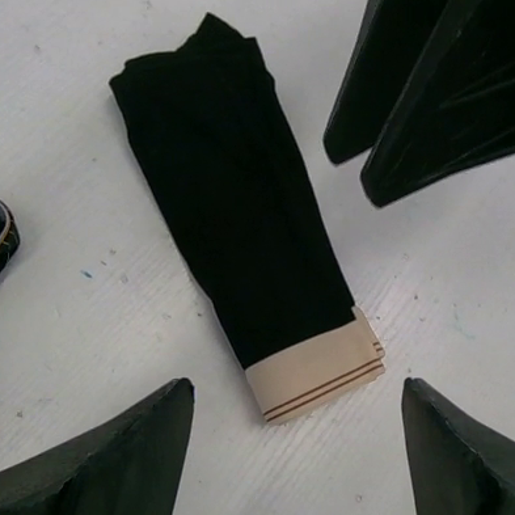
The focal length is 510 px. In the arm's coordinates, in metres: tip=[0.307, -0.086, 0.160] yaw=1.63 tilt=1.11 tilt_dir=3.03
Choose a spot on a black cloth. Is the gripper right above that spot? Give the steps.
Black cloth: pixel (211, 142)
Spot straight below the gripper: (221, 406)
Offset right in the picture ~ -0.016 m
Offset up in the picture ~ 0.152 m
Picture right, in the arm's axes = (cos(yaw), sin(yaw)) = (cos(1.63), sin(1.63)) = (-0.059, 0.998)
Picture up, in the arm's axes = (-sin(yaw), cos(yaw)) = (-0.998, -0.059)
Move = offset right * picture right + offset up * picture up = -0.016 * (-0.059, 0.998) + 0.152 * (-0.998, -0.059) = (-0.151, -0.025) m
Goal = tip + move = (0.307, -0.086) + (-0.151, -0.025) = (0.156, -0.111) m
Distance to move = sqrt((-0.151)**2 + (-0.025)**2) = 0.153 m
Lined up (within 0.02 m)? 0.153 >= 0.02, so no
